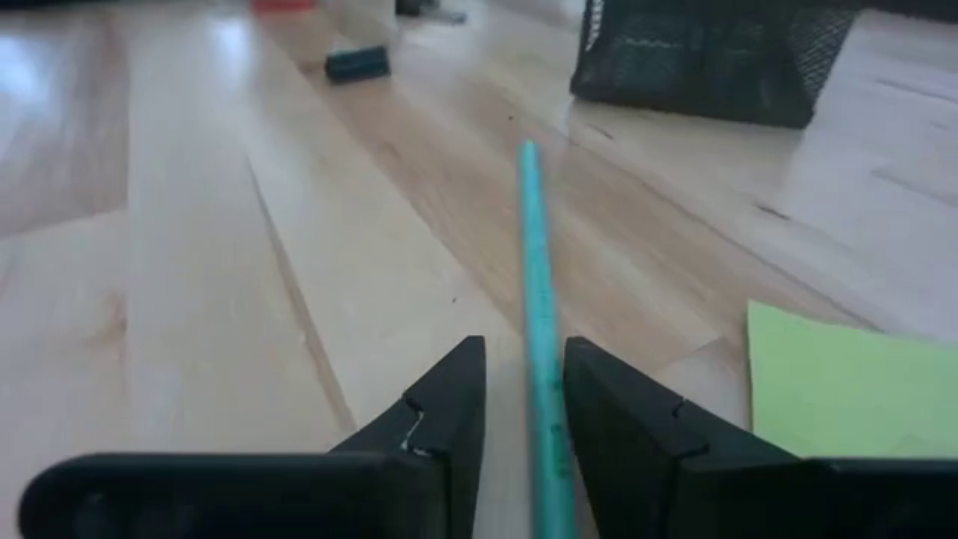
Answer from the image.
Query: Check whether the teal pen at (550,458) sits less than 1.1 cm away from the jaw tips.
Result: no
